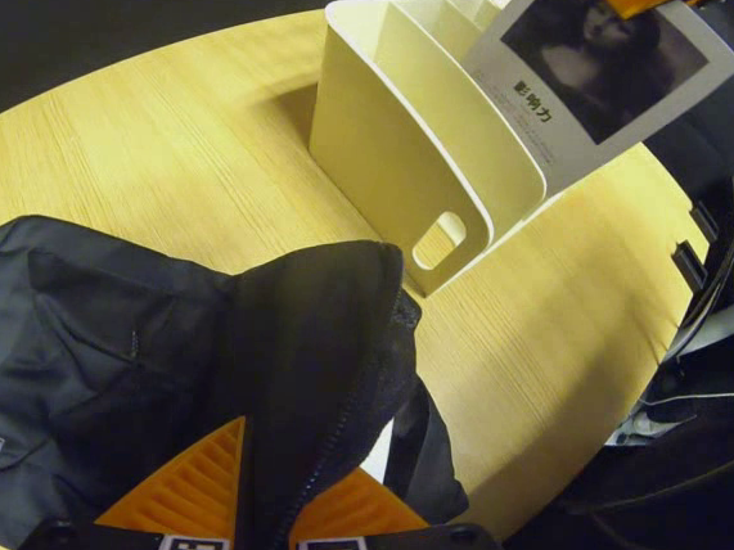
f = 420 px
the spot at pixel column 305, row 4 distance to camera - 53.5 cm
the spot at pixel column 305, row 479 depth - 9.6 cm
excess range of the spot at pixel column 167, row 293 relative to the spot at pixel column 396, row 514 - 18.0 cm
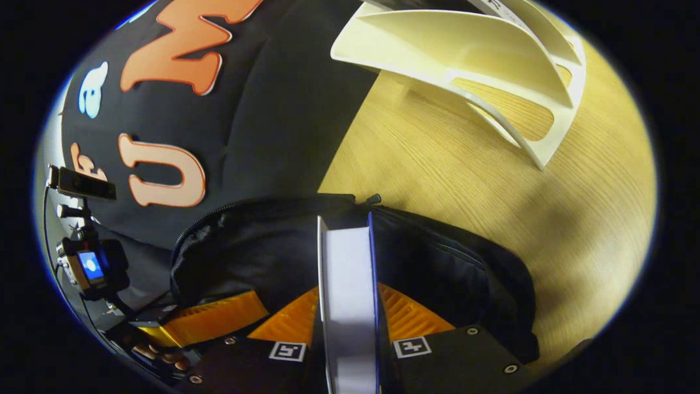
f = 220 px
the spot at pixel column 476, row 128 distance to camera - 21.8 cm
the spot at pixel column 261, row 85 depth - 38.9 cm
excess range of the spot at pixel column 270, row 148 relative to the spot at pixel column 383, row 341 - 45.3 cm
